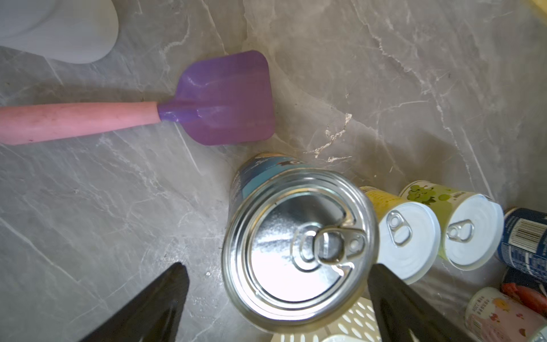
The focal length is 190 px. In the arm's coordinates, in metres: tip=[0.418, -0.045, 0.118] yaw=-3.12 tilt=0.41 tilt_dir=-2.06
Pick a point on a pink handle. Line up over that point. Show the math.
Pink handle: at (59, 126)
Spot straight below the gripper: (273, 267)
Offset right in the image ≈ -0.143 m
Offset up in the image ≈ 0.072 m
Image right, in the arm's axes = (cos(yaw), sin(yaw)) = (cos(-3.12), sin(-3.12)) = (-1.000, -0.022)
Image up, in the arm's axes = (-sin(yaw), cos(yaw)) = (0.022, -1.000)
Move = offset right · image right + offset up · image up = -0.143 · (-1.000, -0.022) + 0.072 · (0.022, -1.000) = (0.145, -0.069) m
Goal = tip + move = (0.418, -0.045) + (0.145, -0.069) = (0.563, -0.114) m
Distance to move = √(0.145² + (-0.069)²) = 0.161 m
Lined up before moving (within 0.02 m)? 0.161 ≥ 0.02, so no
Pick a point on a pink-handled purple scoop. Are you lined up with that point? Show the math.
Pink-handled purple scoop: at (221, 105)
Spot straight below the gripper: (273, 267)
Offset right in the image ≈ -0.029 m
Offset up in the image ≈ 0.094 m
Image right, in the arm's axes = (cos(yaw), sin(yaw)) = (cos(-3.12), sin(-3.12)) = (-1.000, -0.022)
Image up, in the arm's axes = (-sin(yaw), cos(yaw)) = (0.022, -1.000)
Move = offset right · image right + offset up · image up = -0.029 · (-1.000, -0.022) + 0.094 · (0.022, -1.000) = (0.031, -0.093) m
Goal = tip + move = (0.418, -0.045) + (0.031, -0.093) = (0.449, -0.138) m
Distance to move = √(0.031² + (-0.093)²) = 0.098 m
Lined up (within 0.02 m)? 0.098 ≥ 0.02, so no
